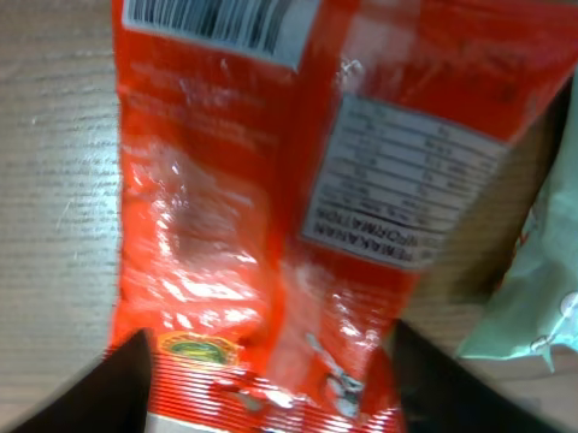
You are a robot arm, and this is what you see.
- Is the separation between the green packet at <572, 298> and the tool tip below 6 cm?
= nope
